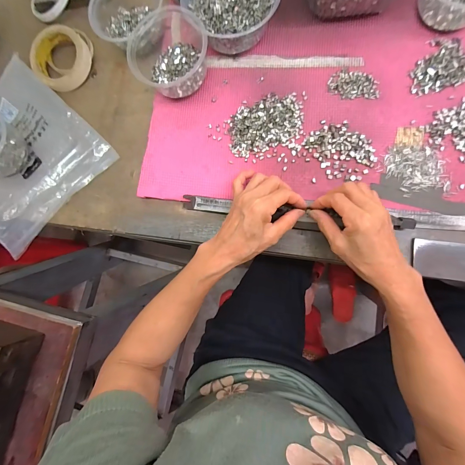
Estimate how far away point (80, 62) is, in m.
0.415
